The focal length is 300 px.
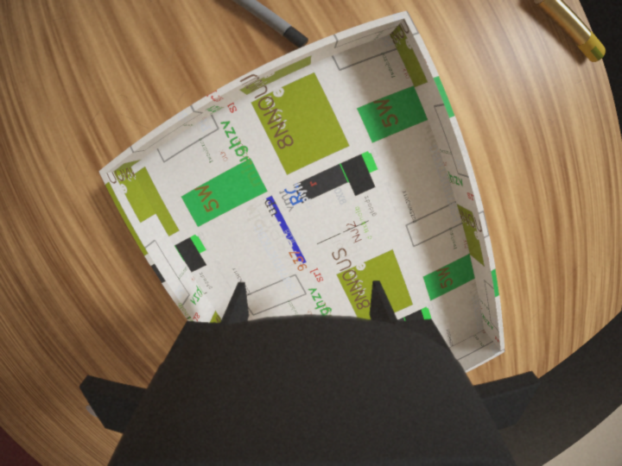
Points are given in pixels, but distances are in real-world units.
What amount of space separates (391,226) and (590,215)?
7.19 inches

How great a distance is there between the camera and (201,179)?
0.157 m

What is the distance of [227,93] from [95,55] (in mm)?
110

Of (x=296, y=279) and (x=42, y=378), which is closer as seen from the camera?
(x=296, y=279)

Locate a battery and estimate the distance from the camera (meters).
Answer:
(573,28), 0.113 meters

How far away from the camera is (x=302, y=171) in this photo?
0.515 ft

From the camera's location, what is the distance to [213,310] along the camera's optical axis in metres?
0.182

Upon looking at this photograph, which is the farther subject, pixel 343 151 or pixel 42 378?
pixel 42 378

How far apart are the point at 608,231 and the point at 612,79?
1.061 feet

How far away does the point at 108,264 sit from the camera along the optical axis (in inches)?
6.92

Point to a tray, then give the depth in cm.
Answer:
(320, 192), 16.1 cm

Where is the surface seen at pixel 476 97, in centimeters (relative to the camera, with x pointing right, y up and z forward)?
(9.7, 8.0, 14.6)

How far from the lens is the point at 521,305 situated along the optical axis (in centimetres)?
19.3

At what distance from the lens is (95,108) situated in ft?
0.468

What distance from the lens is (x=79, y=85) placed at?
0.137 m

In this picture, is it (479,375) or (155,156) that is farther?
(479,375)

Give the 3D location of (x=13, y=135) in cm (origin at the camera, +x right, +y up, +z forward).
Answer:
(-22.9, 7.6, 14.2)

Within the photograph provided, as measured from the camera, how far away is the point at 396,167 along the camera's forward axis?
0.157 meters

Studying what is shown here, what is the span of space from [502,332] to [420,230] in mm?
92
